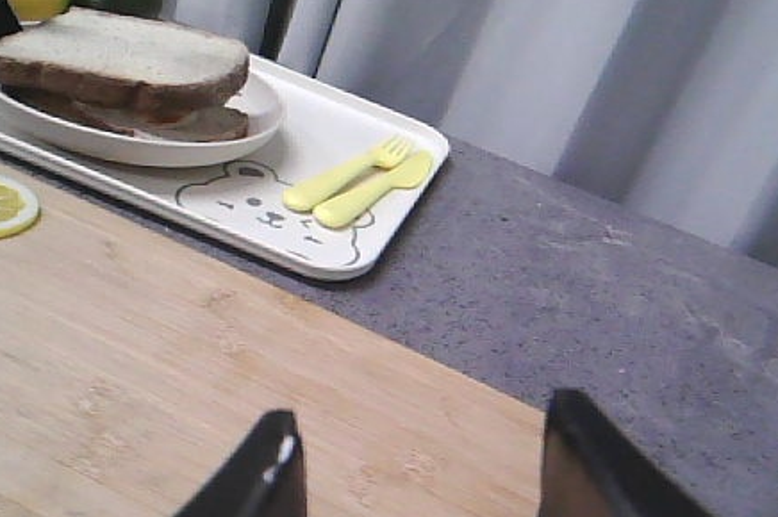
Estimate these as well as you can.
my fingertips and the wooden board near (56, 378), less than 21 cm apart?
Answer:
No
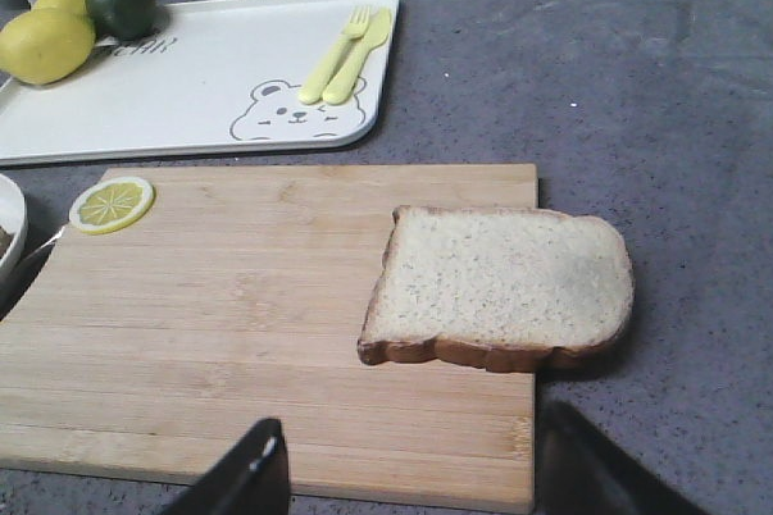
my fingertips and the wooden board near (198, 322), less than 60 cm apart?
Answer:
Yes
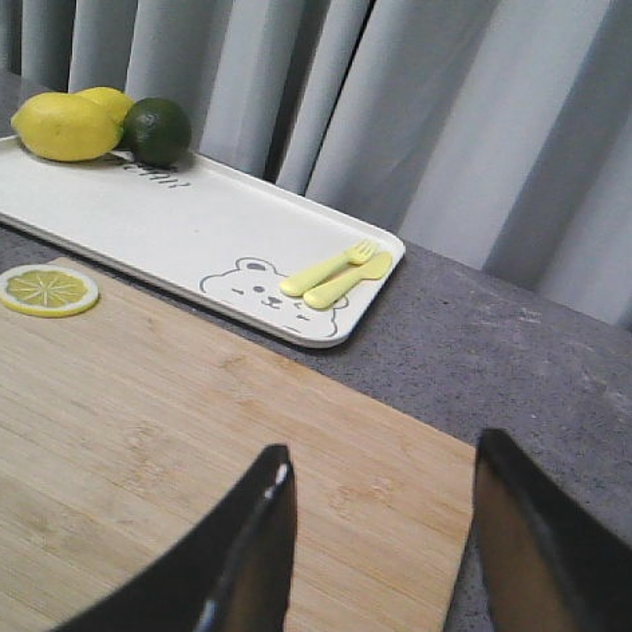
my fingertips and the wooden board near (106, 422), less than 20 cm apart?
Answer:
No
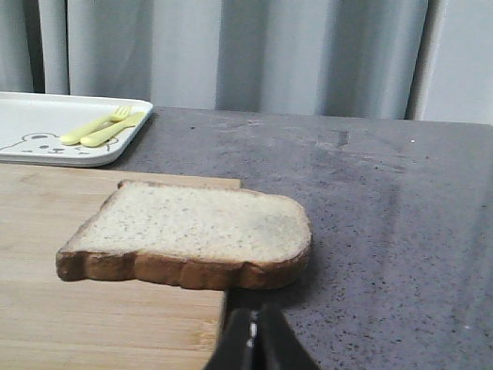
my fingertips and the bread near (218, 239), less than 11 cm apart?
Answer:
No
